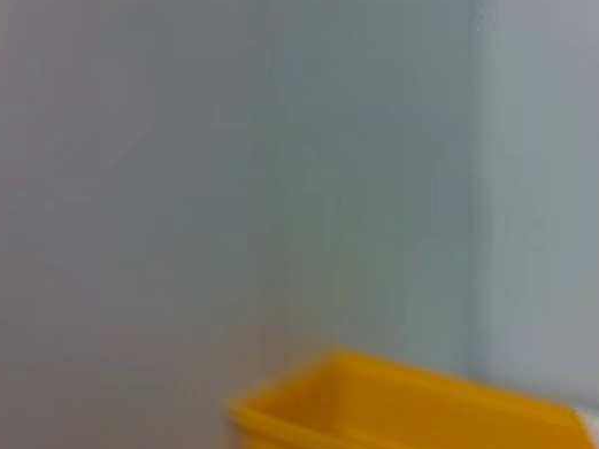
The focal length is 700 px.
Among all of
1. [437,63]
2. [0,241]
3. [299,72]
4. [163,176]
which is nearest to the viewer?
[0,241]

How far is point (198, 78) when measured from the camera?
0.40 metres

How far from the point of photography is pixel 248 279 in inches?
17.54

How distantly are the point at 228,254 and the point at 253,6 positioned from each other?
153mm

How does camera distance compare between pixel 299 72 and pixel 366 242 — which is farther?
pixel 366 242

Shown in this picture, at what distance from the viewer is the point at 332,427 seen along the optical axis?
1.704 feet

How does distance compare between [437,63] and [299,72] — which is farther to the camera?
[437,63]

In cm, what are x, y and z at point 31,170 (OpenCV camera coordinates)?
(-12.2, -2.5, 32.4)

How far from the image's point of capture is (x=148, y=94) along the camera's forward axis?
1.223 feet

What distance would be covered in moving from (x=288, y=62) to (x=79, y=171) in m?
0.18

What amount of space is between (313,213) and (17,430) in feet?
0.79

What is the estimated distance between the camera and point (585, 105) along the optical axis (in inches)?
29.48

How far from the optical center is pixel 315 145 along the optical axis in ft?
1.62

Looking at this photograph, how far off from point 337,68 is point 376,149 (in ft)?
0.27

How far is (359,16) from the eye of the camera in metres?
0.53

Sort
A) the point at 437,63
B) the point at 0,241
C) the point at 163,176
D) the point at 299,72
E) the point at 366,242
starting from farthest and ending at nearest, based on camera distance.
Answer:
the point at 437,63
the point at 366,242
the point at 299,72
the point at 163,176
the point at 0,241

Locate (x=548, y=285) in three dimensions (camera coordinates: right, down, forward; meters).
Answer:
(0.285, 0.070, 0.798)

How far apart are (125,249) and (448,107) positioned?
1.317ft

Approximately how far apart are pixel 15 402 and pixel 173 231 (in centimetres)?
11.8

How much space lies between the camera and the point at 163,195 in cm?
38.5

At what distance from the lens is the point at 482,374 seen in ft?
2.60

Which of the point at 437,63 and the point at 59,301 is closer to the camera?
the point at 59,301

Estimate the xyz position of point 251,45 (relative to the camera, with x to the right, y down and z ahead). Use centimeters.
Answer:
(-3.0, -11.0, 43.4)
